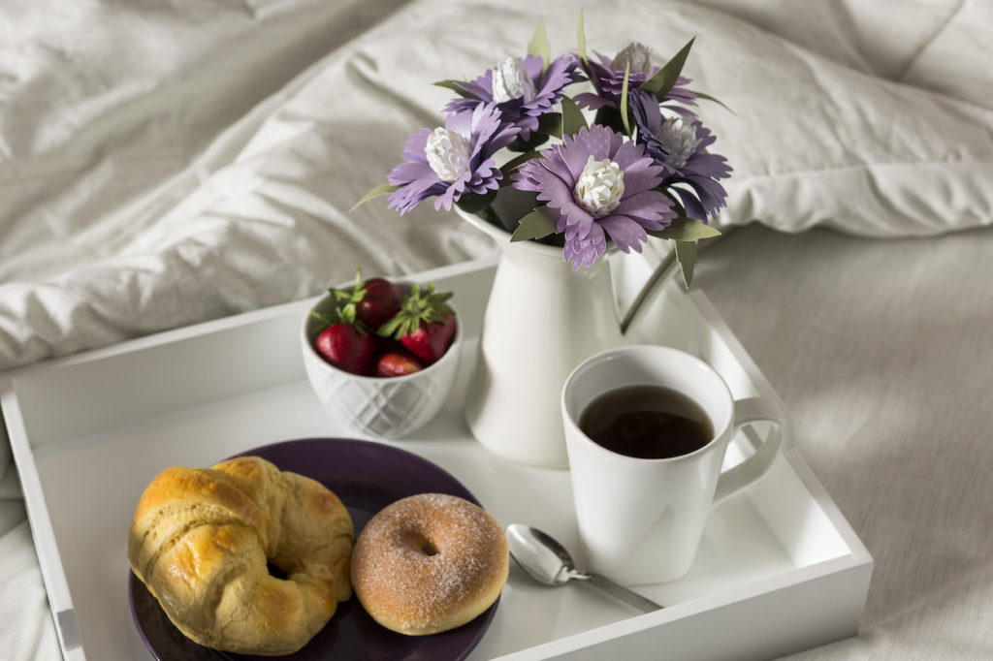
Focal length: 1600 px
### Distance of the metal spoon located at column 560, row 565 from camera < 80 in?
yes

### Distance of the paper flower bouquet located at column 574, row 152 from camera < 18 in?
no

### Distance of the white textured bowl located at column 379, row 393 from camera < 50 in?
yes

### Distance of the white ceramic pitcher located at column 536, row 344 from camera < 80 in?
yes

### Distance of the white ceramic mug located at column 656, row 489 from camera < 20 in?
no

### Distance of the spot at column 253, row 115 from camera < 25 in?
no

